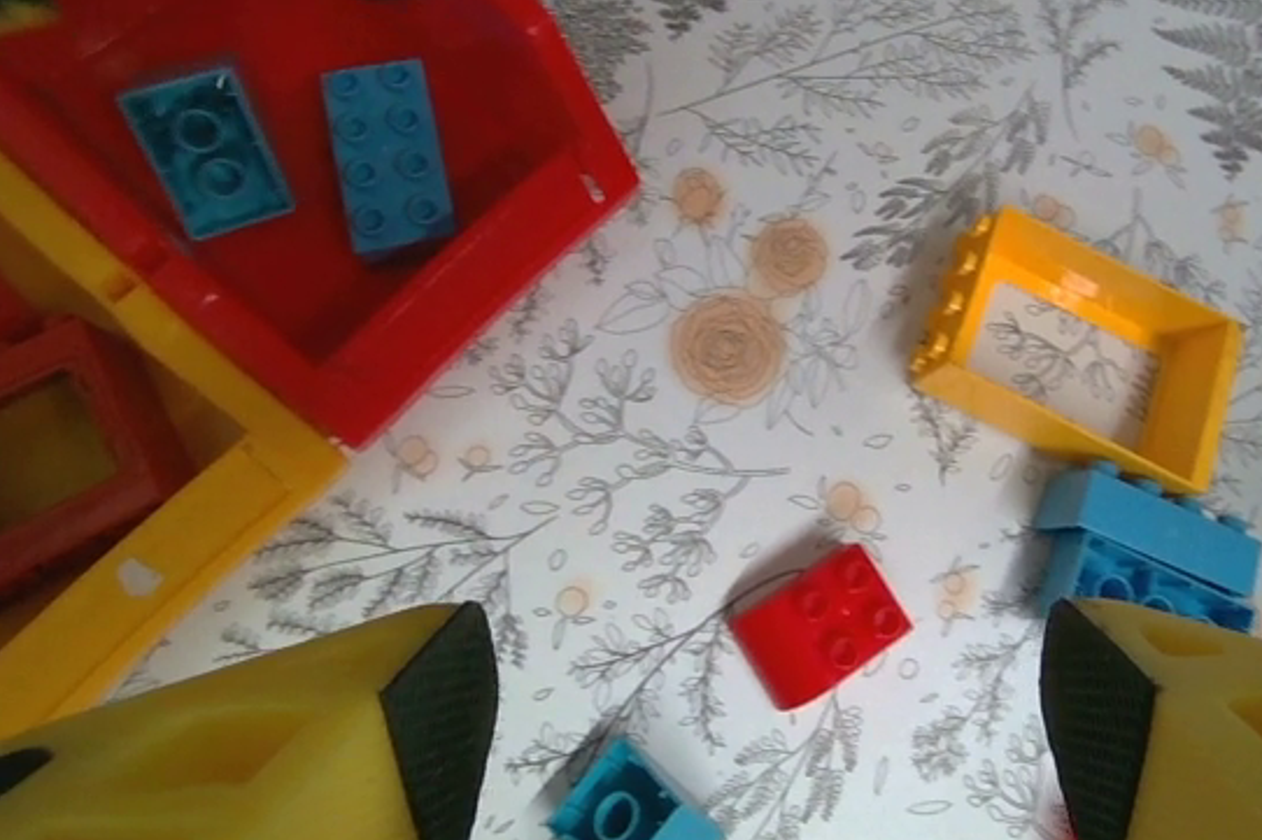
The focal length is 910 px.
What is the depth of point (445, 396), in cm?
29.4
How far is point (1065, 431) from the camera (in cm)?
29.4
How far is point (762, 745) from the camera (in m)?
0.282
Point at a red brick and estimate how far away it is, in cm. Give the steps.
Position in the image: (820, 624)
Edge pixels: (750, 666), (887, 584)
Span in pixels = √((887 − 750)² + (666 − 584)²) = 160 px
Real span ≈ 5.0 cm
Depth = focal length × real span ÷ span in pixels = 910 × 5.0 ÷ 160 = 28.4 cm
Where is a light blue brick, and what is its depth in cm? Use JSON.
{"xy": [1146, 557], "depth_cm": 29.2}
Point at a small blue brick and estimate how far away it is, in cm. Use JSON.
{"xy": [632, 815], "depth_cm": 25.4}
